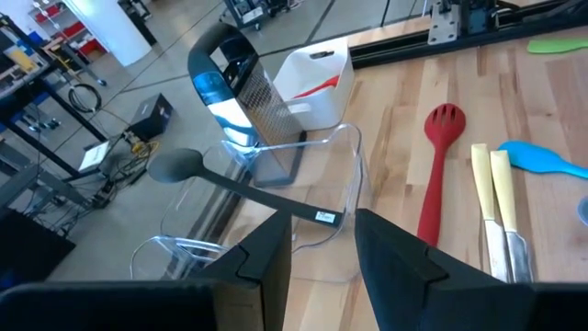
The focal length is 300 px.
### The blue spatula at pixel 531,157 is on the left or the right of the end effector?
Right

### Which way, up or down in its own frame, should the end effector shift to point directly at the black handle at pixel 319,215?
Down

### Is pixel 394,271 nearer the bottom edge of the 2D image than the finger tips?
Yes

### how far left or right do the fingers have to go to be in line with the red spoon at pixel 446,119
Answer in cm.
Right 20.8 cm

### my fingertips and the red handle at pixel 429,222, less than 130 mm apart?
No

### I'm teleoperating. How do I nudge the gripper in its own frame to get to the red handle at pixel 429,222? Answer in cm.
Right 14.2 cm, down 12.0 cm, forward 20.4 cm

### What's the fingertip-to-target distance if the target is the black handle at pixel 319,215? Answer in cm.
28.5 cm

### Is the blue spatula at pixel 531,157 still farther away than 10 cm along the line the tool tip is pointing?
Yes

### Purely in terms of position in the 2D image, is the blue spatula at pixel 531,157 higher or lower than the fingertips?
Higher

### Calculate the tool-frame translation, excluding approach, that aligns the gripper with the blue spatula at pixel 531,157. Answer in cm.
Right 26.5 cm, down 5.1 cm

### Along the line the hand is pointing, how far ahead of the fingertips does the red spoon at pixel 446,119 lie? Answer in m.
0.337 m

